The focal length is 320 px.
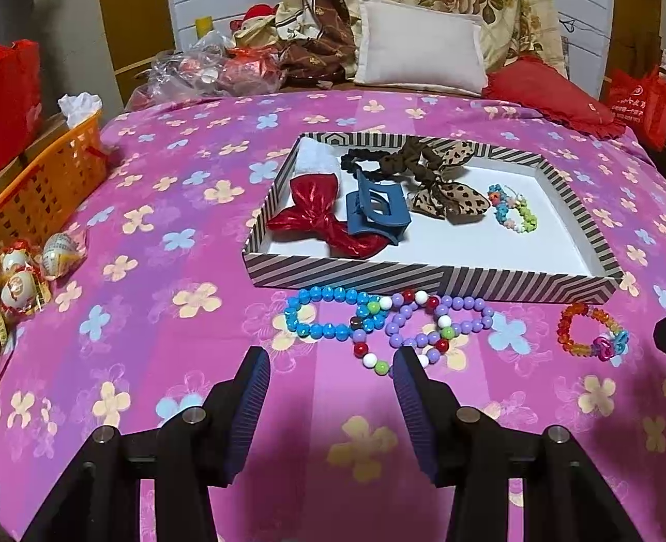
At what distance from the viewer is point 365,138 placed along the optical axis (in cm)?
37.1

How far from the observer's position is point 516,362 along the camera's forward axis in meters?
0.194

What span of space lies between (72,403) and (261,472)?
0.556ft

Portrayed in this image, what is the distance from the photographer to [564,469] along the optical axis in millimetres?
49

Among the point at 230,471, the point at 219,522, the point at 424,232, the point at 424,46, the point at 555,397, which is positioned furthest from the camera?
the point at 424,46

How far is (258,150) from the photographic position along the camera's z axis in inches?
16.91

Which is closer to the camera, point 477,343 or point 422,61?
point 477,343

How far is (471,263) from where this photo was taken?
10.25 inches

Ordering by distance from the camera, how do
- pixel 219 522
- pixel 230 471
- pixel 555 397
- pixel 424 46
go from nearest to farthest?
pixel 230 471, pixel 219 522, pixel 555 397, pixel 424 46

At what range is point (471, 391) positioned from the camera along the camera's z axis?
0.184m

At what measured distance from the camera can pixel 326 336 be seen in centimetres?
21.8

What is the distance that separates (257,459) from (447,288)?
174 millimetres

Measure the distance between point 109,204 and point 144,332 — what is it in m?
0.263

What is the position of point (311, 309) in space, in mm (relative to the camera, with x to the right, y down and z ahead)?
(-16, 29, 236)

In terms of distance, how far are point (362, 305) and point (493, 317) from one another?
4.11 inches

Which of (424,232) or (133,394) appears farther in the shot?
(424,232)

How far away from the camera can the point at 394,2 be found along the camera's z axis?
29.44 inches

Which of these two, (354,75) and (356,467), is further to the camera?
(354,75)

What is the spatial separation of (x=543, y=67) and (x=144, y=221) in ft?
3.489

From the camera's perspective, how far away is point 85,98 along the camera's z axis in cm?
35.7

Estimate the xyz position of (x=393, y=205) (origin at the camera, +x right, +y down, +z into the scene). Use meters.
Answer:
(0.054, -0.058, 0.275)

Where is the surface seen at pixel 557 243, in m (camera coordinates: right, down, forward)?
(0.237, -0.030, 0.274)

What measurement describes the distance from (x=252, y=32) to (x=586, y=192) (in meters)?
0.997
